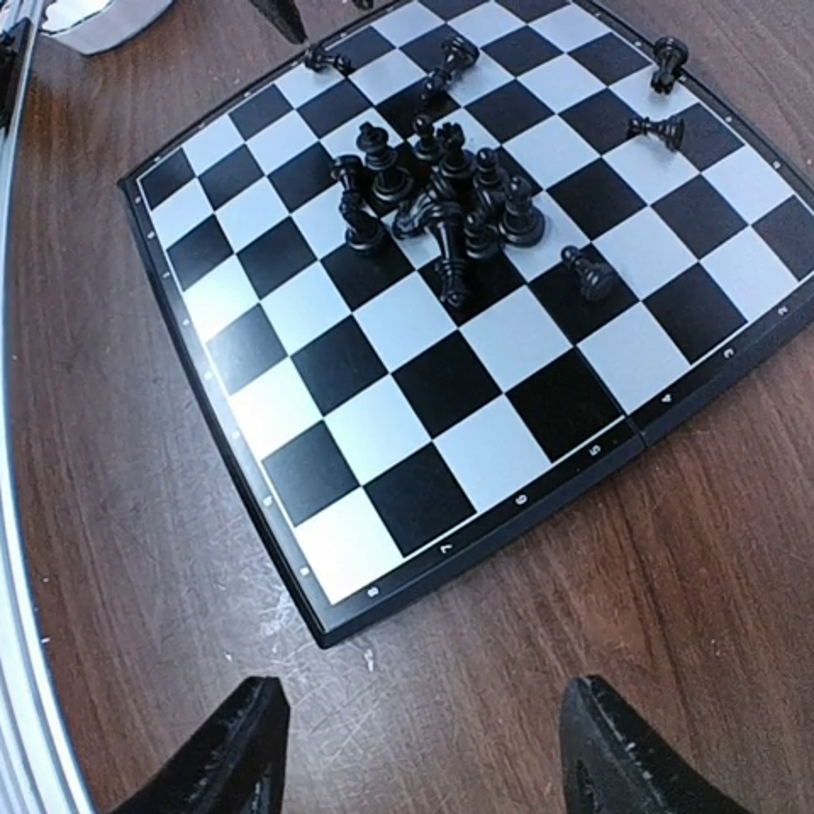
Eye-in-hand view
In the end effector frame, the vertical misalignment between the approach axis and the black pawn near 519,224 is 0.06 metres up.
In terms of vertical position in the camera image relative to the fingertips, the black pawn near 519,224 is further up.
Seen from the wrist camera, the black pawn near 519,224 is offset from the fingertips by 0.04 metres right.
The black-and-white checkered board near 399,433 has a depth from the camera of 0.22 metres.
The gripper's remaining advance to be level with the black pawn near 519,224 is 0.16 metres.
